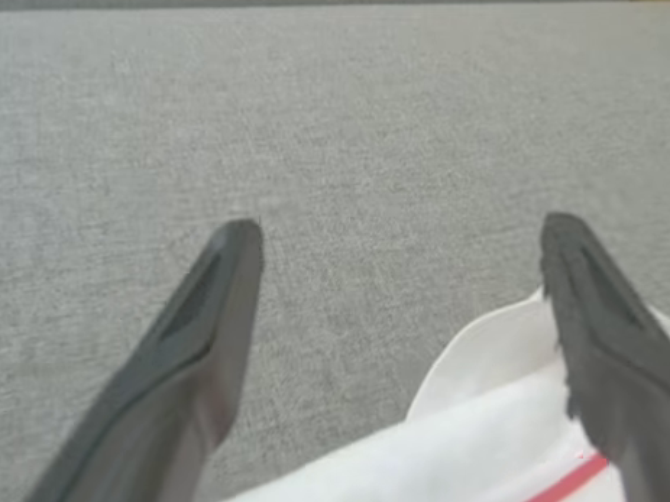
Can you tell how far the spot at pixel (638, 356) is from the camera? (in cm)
Around 7.7 cm
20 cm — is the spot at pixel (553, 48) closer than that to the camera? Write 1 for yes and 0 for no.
0
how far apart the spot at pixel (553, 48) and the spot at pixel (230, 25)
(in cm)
Around 14.2 cm
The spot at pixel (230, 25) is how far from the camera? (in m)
Around 0.290 m
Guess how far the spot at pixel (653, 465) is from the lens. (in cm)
Around 6.9 cm
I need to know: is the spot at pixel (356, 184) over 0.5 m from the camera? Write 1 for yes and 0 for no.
0
